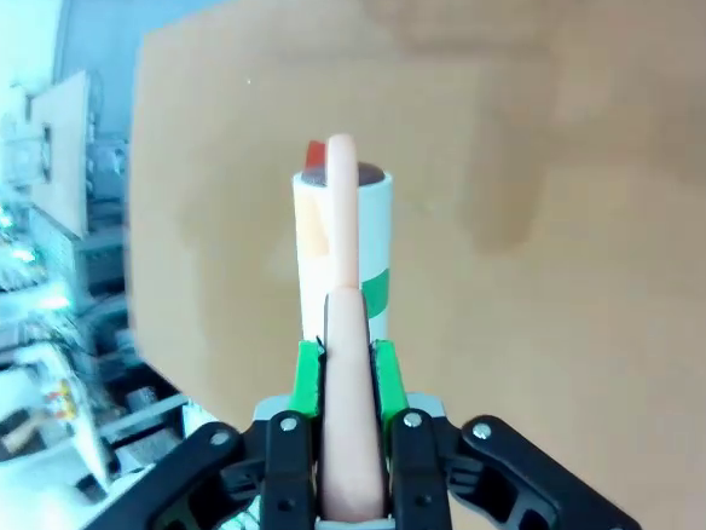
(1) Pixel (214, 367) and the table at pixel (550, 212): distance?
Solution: Around 502 mm.
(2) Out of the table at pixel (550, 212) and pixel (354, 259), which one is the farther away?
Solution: The table at pixel (550, 212) is further away.
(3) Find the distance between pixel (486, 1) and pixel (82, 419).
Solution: Approximately 1946 mm.
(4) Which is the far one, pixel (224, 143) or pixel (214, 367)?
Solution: Looks like pixel (214, 367).
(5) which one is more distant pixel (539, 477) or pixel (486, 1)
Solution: The farther one is pixel (486, 1).
